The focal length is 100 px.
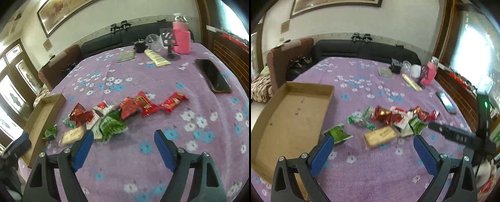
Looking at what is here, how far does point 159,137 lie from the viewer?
0.096m

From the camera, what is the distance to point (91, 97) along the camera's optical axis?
0.922 feet

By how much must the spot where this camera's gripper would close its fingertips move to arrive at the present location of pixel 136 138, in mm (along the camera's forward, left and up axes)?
(32, -20, -22)

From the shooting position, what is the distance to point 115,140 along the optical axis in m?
0.170

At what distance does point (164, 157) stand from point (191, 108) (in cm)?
13.3

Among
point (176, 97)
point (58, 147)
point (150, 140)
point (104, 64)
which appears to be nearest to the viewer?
point (150, 140)

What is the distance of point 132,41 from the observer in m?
1.129

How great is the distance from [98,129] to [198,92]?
232 millimetres

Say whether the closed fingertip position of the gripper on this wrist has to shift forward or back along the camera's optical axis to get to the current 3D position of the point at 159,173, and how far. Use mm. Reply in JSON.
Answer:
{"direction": "back", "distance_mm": 20}

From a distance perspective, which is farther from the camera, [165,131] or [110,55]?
[110,55]

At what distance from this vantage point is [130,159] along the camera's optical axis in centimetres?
13.9

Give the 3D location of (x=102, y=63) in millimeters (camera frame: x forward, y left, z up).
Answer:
(466, 116, 225)

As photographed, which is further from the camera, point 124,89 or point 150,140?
point 124,89

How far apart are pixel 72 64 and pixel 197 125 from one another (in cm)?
167.0

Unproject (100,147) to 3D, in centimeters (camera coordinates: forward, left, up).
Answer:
(16.8, 4.5, -8.1)

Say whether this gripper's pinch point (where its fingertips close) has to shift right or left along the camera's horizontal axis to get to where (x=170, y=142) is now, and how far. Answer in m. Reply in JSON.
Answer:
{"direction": "right", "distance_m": 0.046}

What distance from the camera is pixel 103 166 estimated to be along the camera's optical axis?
0.141 m

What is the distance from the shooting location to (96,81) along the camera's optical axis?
1.112ft

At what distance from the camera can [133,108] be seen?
17.5 centimetres

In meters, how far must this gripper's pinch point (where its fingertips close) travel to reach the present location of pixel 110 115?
0.058

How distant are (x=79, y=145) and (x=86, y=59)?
2.402ft

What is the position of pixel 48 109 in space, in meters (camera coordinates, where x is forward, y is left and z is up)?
(0.325, 0.332, -0.020)

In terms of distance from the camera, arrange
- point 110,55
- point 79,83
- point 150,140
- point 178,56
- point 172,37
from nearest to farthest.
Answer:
1. point 150,140
2. point 172,37
3. point 178,56
4. point 79,83
5. point 110,55

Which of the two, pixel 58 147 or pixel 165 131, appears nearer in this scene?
pixel 165 131

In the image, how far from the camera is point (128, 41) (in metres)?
1.139

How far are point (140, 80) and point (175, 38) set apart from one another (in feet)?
0.762

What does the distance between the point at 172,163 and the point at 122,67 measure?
0.349 metres
